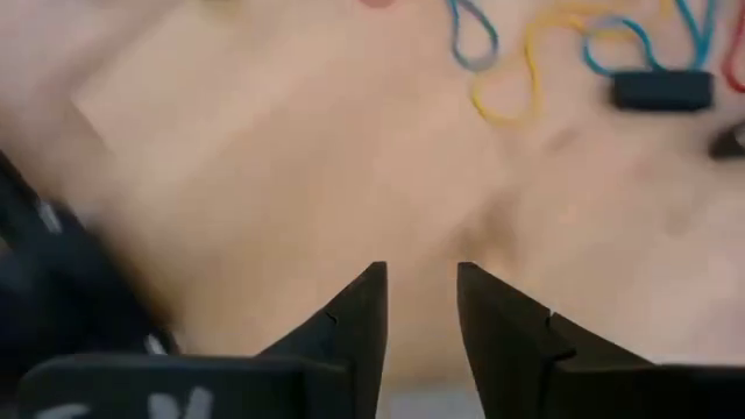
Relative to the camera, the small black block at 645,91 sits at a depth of 8.8 in.
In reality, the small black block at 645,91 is 0.9 in wide.
